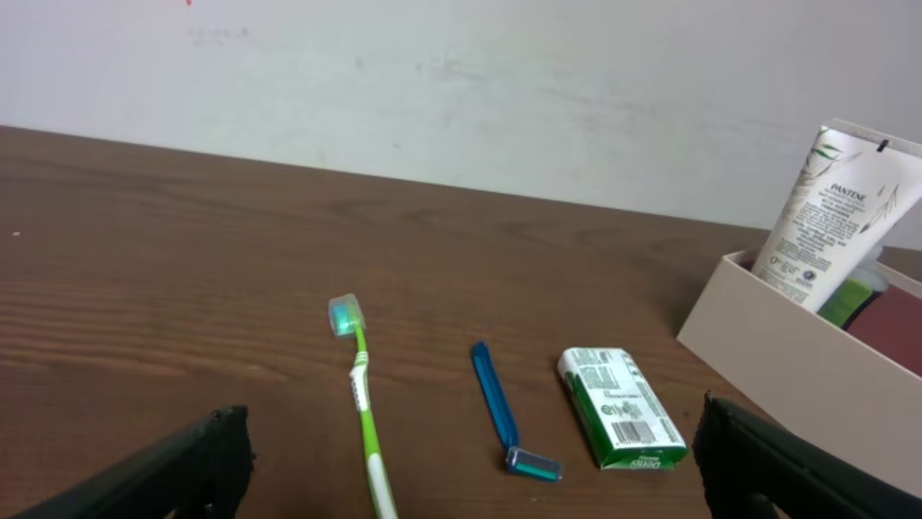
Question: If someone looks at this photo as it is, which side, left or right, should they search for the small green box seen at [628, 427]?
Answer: Right

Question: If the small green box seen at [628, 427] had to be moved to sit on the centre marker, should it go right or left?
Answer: Left

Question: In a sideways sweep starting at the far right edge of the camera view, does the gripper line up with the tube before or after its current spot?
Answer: Before

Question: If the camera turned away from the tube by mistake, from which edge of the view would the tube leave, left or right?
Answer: Right

